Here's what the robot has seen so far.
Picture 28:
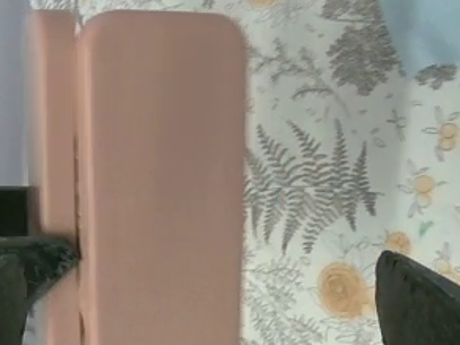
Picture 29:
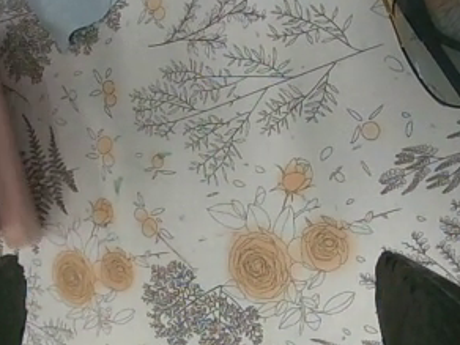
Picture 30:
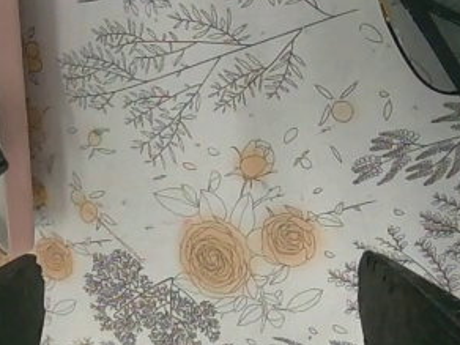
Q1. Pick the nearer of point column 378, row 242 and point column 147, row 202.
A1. point column 378, row 242

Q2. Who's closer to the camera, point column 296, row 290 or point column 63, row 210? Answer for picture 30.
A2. point column 296, row 290

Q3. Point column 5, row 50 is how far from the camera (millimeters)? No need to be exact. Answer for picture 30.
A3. 290

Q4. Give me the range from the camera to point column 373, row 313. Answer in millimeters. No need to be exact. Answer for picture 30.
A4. 138

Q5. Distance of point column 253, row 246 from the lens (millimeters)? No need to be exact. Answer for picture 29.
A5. 348

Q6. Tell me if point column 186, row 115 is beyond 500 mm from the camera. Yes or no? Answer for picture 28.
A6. no

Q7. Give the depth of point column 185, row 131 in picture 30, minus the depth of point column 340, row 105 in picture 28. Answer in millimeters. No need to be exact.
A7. -133

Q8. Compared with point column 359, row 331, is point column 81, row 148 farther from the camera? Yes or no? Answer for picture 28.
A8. no

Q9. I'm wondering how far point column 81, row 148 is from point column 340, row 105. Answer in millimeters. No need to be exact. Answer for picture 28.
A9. 240

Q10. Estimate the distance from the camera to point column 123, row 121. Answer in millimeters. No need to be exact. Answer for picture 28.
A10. 236

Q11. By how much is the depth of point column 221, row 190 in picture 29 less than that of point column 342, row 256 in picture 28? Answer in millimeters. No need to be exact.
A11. 81

